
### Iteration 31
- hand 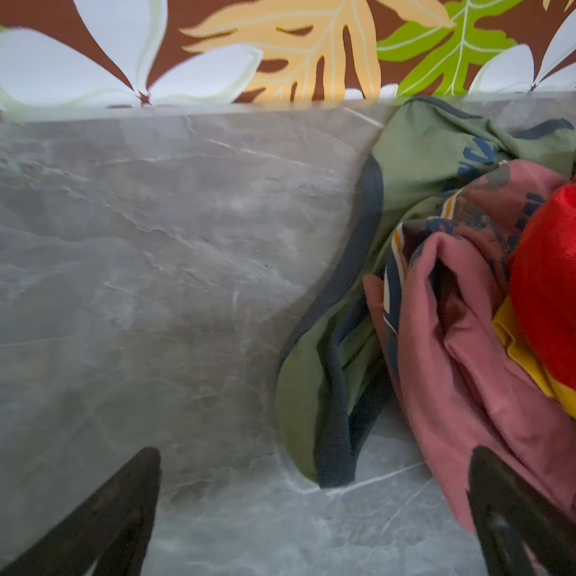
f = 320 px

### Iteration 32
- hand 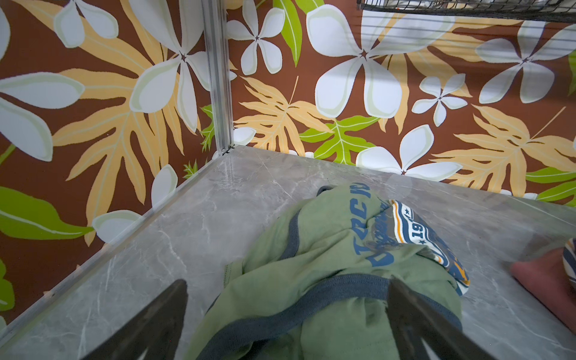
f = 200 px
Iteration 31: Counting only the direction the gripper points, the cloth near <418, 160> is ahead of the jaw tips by 244 mm.
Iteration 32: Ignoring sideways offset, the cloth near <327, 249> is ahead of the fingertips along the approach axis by 89 mm.
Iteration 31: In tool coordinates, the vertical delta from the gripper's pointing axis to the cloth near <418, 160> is 51 mm up.
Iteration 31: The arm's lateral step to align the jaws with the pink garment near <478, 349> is 80 mm right.
